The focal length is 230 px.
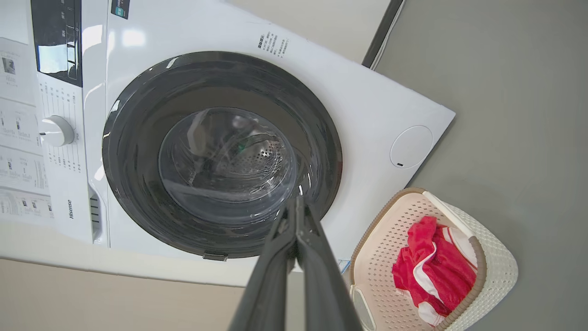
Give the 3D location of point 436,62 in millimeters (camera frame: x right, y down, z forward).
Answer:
(442, -370, 680)

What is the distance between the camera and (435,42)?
0.699 meters

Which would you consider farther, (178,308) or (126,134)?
(178,308)

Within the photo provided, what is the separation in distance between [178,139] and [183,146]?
0.022m

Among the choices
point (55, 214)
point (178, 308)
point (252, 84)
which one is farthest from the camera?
point (178, 308)

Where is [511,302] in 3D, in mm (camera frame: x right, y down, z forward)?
(388, 211, 381)

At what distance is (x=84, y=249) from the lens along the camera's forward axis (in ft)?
4.309

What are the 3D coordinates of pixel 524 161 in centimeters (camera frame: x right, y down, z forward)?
(44.2, -4.1, 41.4)

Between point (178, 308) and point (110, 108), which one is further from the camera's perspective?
point (178, 308)

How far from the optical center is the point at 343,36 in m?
0.952

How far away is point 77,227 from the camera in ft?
1.949

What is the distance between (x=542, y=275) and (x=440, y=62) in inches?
23.75

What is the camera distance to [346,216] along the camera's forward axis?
0.692 m

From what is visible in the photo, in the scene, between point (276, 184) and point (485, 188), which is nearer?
point (485, 188)

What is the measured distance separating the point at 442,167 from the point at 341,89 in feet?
1.123

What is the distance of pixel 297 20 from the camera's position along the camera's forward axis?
0.880 metres

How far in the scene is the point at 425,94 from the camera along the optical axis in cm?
69.8

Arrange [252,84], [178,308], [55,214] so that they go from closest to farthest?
[252,84] → [55,214] → [178,308]

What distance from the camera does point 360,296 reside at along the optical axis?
55.1cm

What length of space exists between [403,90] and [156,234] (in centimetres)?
69.3

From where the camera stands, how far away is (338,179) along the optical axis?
0.588 m

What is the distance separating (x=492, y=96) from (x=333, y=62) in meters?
0.379

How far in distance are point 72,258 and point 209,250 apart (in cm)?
133.8
